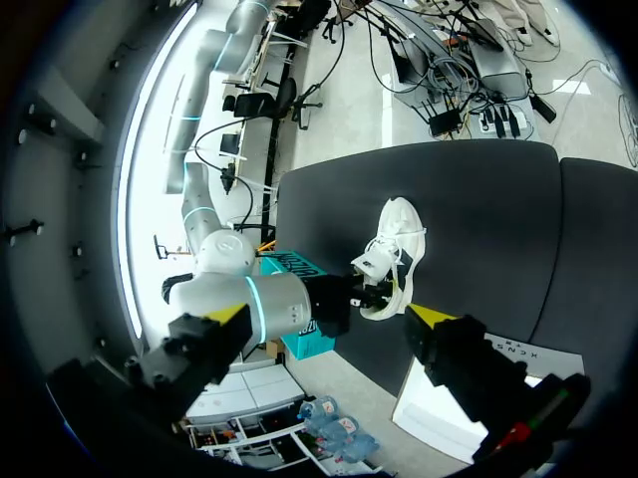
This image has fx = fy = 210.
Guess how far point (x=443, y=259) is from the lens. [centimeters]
39.8 centimeters

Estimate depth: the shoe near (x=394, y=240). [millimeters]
429 millimeters

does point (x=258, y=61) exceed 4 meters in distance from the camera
No

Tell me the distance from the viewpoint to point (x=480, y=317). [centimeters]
31.0 centimeters

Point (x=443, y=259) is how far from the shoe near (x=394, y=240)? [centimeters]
11.9 centimeters

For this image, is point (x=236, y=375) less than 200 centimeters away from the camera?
No

